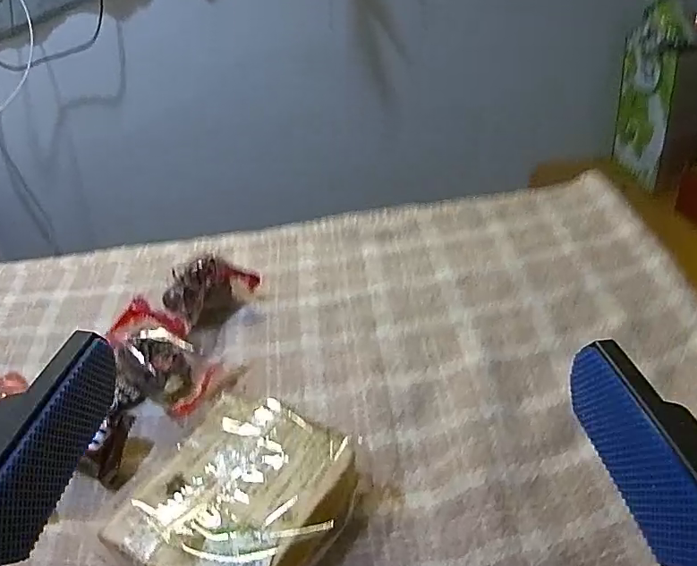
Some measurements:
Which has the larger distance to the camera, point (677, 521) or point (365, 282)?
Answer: Point (365, 282).
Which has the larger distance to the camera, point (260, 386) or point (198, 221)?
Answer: Point (198, 221).
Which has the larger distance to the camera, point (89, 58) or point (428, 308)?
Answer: Point (89, 58).
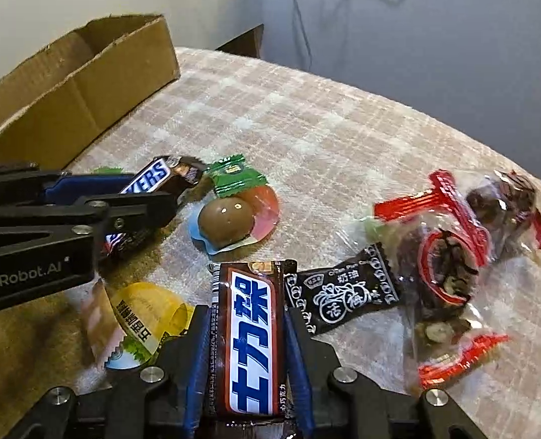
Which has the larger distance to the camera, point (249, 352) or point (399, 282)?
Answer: Point (399, 282).
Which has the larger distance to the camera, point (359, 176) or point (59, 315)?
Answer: Point (359, 176).
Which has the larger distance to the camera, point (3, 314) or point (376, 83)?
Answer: Point (376, 83).
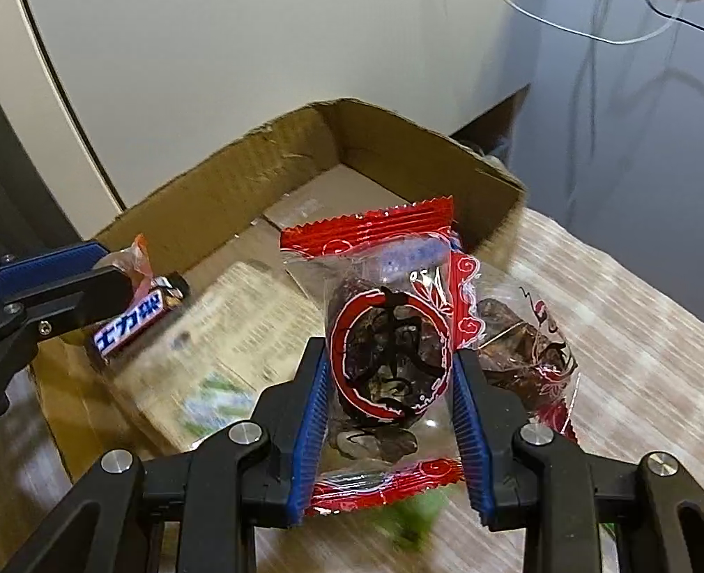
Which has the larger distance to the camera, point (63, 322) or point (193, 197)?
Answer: Point (193, 197).
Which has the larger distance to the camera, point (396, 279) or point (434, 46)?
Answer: Point (434, 46).
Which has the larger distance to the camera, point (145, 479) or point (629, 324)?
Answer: Point (629, 324).
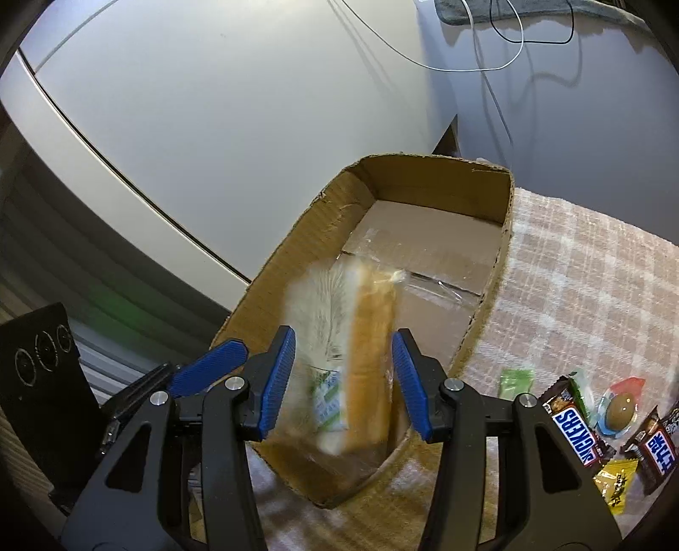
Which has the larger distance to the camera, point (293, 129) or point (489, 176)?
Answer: Point (293, 129).
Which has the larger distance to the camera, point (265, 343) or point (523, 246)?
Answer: Point (265, 343).
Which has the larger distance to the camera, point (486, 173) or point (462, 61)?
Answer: Point (462, 61).
